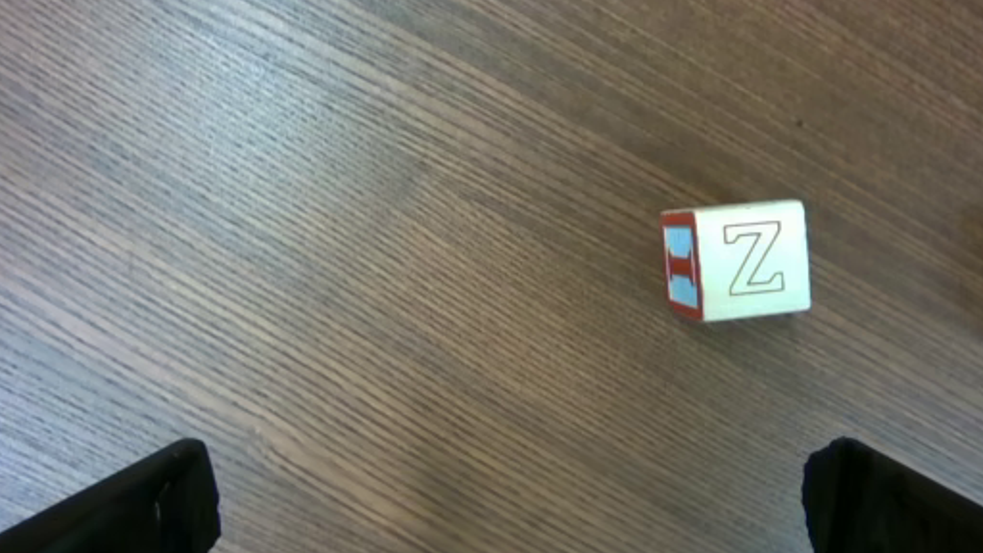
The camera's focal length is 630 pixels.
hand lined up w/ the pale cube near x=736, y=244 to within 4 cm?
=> no
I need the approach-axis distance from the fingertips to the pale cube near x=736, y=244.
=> Around 77 mm to go.
